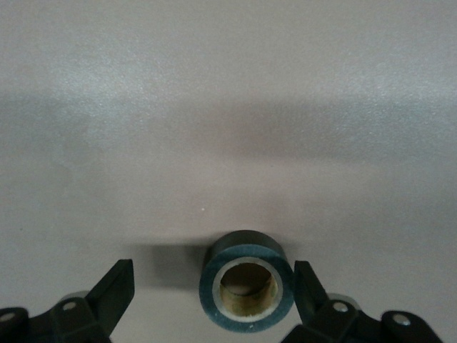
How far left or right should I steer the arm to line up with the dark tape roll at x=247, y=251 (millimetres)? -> 19 mm right
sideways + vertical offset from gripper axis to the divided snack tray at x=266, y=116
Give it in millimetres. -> Not in the image
